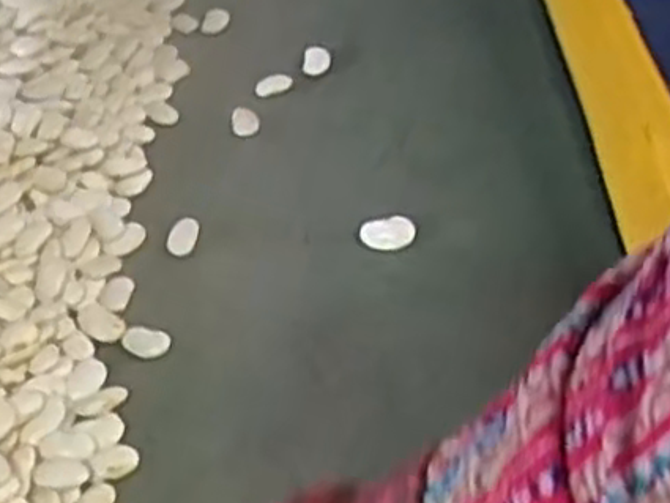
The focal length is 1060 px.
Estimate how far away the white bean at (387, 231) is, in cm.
55.2
